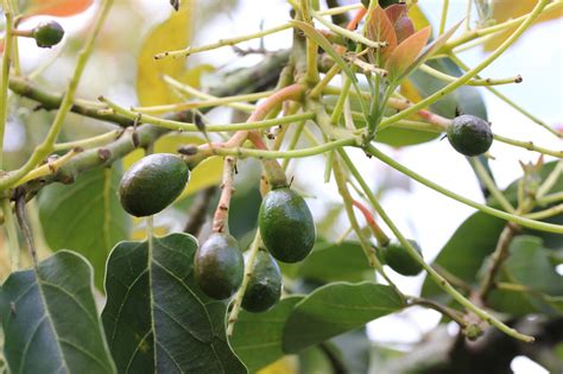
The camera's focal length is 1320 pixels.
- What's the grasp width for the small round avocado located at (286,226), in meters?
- 0.020 meters
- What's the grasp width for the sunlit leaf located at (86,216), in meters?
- 0.050 meters
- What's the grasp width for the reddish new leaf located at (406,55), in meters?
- 0.008 meters
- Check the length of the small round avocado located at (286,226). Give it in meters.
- 0.029 meters
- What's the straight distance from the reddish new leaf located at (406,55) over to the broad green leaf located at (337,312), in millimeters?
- 182 millimeters
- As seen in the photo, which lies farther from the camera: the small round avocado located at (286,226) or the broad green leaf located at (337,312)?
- the broad green leaf
